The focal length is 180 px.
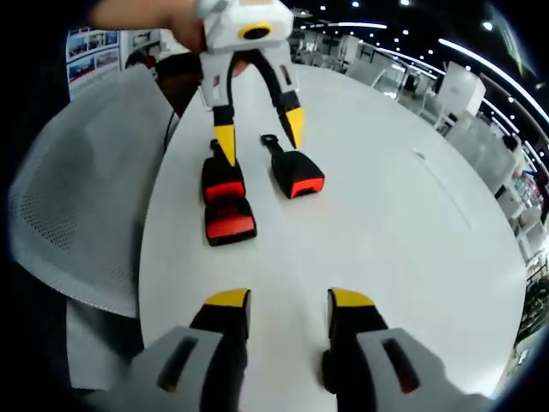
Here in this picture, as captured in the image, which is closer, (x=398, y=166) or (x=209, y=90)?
(x=209, y=90)

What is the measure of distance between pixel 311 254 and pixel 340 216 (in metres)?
0.07

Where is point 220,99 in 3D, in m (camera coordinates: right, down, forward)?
(-0.059, -0.109, 0.147)

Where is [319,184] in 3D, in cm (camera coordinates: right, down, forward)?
(5.0, -3.2, 22.5)

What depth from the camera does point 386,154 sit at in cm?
34.3

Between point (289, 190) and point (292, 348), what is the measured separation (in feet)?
0.56

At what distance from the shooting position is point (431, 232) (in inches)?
8.63

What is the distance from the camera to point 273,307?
14.8 centimetres

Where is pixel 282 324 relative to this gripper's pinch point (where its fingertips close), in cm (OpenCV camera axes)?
(-0.2, 4.0, 1.3)

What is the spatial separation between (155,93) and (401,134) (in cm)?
69.7

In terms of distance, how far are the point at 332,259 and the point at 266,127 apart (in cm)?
28.5

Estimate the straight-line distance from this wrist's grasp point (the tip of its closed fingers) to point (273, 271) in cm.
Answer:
4.5

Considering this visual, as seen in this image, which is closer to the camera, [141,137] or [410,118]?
[141,137]

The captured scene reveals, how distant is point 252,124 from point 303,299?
0.33m

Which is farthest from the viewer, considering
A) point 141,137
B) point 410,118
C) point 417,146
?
point 410,118

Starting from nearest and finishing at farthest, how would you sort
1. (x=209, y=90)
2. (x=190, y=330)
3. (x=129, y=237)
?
(x=190, y=330) < (x=209, y=90) < (x=129, y=237)

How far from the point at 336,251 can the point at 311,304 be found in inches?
2.54

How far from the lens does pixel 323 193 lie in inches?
9.50

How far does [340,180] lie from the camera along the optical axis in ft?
0.86

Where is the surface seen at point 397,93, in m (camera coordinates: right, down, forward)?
(3.302, -3.307, 3.517)

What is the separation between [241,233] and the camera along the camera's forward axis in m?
0.17

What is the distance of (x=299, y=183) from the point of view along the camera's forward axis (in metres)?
0.21

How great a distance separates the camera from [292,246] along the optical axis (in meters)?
0.19

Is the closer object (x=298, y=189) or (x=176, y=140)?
(x=298, y=189)

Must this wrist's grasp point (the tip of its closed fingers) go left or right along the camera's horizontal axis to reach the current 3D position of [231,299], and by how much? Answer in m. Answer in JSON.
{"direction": "left", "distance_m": 0.031}

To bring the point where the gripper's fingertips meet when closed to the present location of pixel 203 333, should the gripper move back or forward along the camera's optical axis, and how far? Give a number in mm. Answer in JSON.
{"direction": "back", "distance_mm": 68}

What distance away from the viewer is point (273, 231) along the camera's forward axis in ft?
0.65
